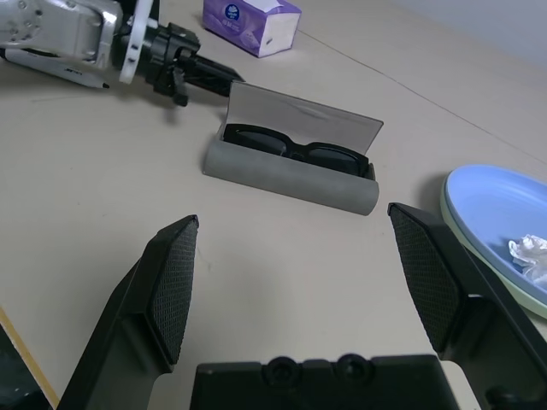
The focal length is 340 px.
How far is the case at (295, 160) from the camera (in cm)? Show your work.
Real size ~ 9.1 cm
Endpoints: (286, 195), (312, 102)
Apparent size = sqrt((312 - 286)**2 + (195 - 102)**2) = 97 px
Distance = focal length * real size / apparent size = 340 * 9.1 / 97 = 31.9 cm
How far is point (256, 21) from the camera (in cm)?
48.1
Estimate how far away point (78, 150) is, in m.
0.29
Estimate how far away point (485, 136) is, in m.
0.51
